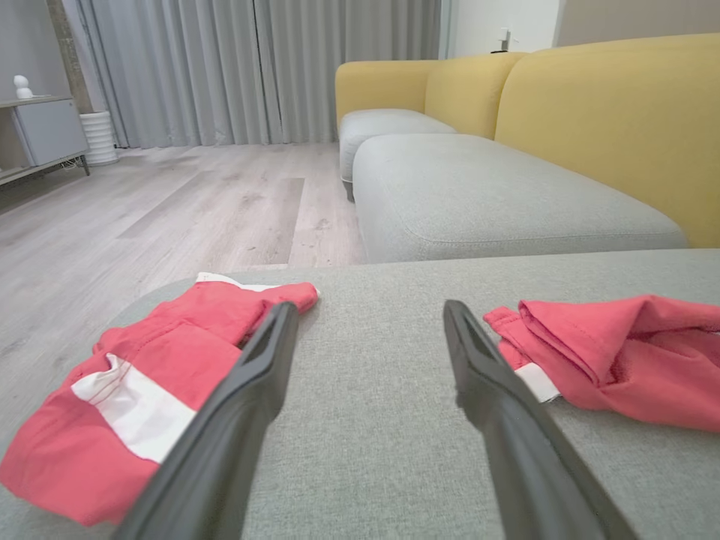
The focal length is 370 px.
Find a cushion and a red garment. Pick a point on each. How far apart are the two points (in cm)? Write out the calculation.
Cushion: at (462, 199), depth ≈ 71.9 cm
Red garment: at (642, 357), depth ≈ 22.8 cm
Difference across the image ≈ 21.5 cm
Depth difference = 71.9 − 22.8 = 49.1 cm
Total distance = √(difference across the image² + depth difference²) = √(21.5² + 49.1²) = 53.6 cm
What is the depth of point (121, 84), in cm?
313.5
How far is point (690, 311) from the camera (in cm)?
22.6
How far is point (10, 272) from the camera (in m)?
1.240
